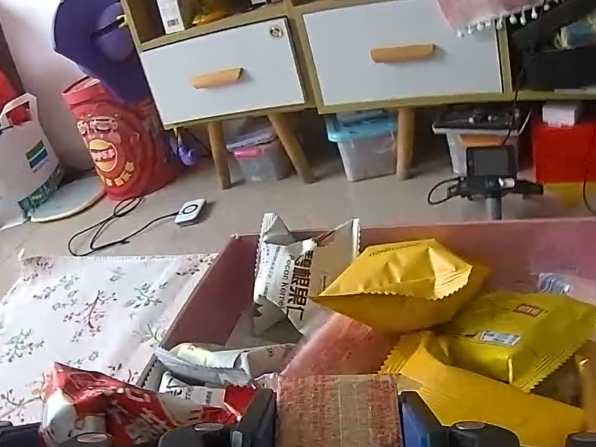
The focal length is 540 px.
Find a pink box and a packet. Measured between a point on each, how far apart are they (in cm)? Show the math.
Pink box: pixel (592, 248), depth ≈ 29.8 cm
Packet: pixel (411, 283), depth ≈ 23.7 cm
Offset across the image ≈ 12.1 cm
Depth offset = 29.8 - 23.7 = 6.1 cm
Straight-line distance = sqrt(offset across the image^2 + depth offset^2) = sqrt(12.1^2 + 6.1^2) = 13.6 cm
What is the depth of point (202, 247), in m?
1.121
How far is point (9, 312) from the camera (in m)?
0.445
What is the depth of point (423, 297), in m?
0.235
